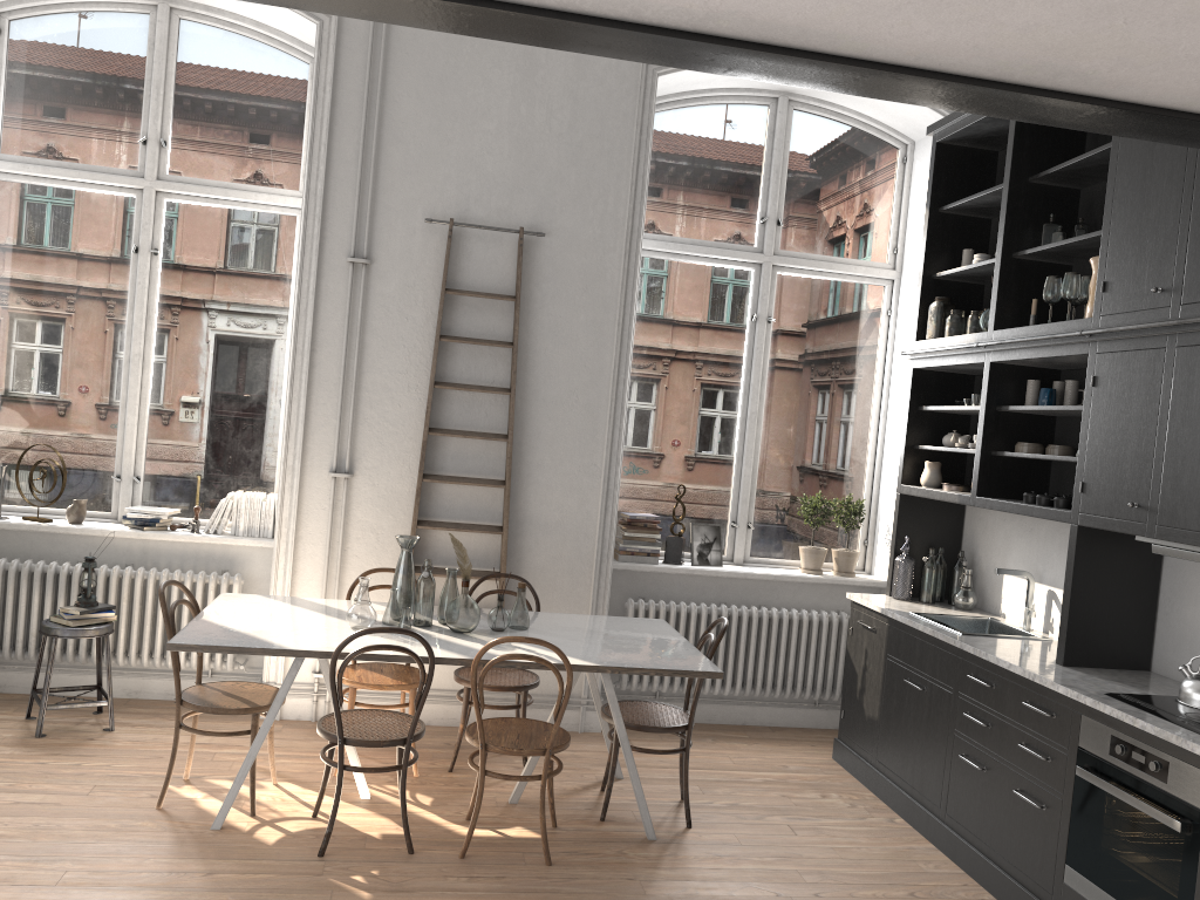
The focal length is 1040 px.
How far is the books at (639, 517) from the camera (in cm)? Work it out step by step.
Edges: (618, 517), (660, 520)
Real span ≈ 25.8 cm
Span in the image = √((660 - 618)² + (520 - 517)²) = 42 px
Depth = focal length × real span / span in the image = 1040 × 25.8 / 42 = 638.9 cm
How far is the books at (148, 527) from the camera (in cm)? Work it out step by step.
Edges: (123, 525), (169, 525)
Real span ≈ 25.6 cm
Span in the image = 169 - 123 = 46 px
Depth = focal length × real span / span in the image = 1040 × 25.6 / 46 = 578.8 cm
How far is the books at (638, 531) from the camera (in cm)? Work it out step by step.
Edges: (621, 530), (660, 532)
Real span ≈ 24.0 cm
Span in the image = √((660 - 621)² + (532 - 530)²) = 39 px
Depth = focal length × real span / span in the image = 1040 × 24.0 / 39 = 640.0 cm
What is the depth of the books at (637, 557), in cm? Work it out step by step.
Edges: (614, 556), (659, 560)
Real span ≈ 27.5 cm
Span in the image = √((659 - 614)² + (560 - 556)²) = 45 px
Depth = focal length × real span / span in the image = 1040 × 27.5 / 45 = 635.6 cm
